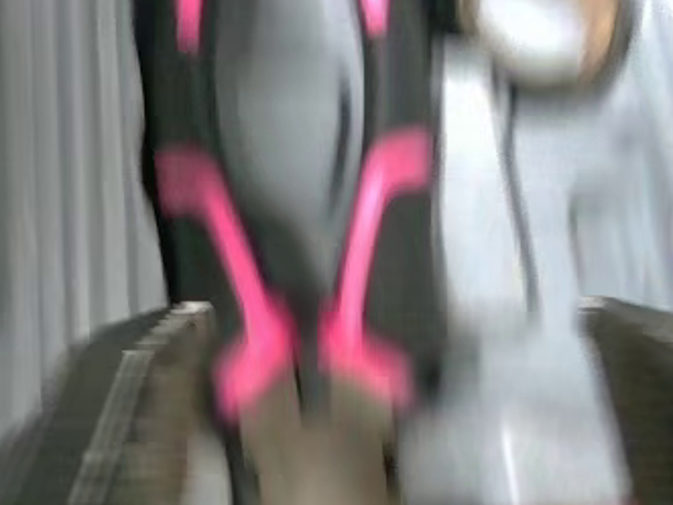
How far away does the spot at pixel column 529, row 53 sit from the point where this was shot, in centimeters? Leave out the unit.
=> 17.0
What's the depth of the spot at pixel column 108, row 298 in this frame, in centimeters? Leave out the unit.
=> 13.9
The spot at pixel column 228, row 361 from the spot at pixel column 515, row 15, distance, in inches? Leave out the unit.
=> 3.7
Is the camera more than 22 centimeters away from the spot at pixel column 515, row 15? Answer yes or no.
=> no
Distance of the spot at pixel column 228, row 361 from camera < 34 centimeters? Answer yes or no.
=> yes
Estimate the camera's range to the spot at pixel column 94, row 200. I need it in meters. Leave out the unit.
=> 0.143
